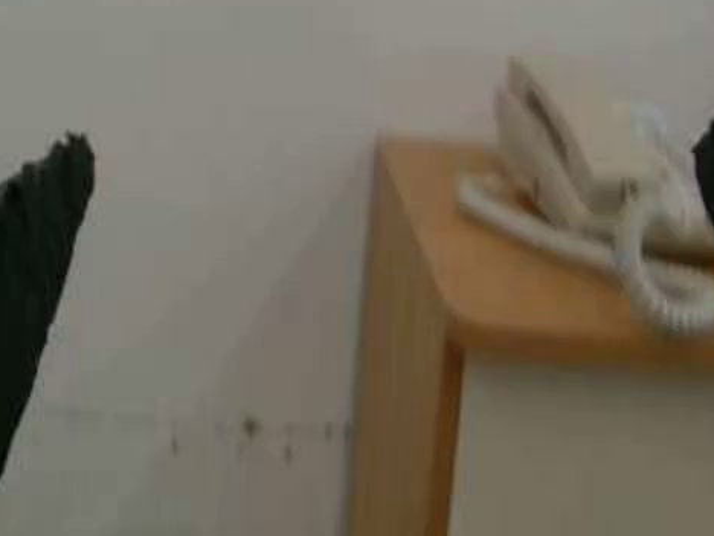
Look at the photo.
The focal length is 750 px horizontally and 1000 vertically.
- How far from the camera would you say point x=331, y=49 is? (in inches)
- Close to 27.2 in.
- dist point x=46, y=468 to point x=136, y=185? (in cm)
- Just about 24.7 cm.
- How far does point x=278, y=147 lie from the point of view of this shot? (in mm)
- About 709 mm.
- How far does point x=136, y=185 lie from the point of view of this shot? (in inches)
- Point x=136, y=185 sits about 27.8 in away.
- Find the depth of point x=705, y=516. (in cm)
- 45.7 cm or so.
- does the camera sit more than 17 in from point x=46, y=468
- yes
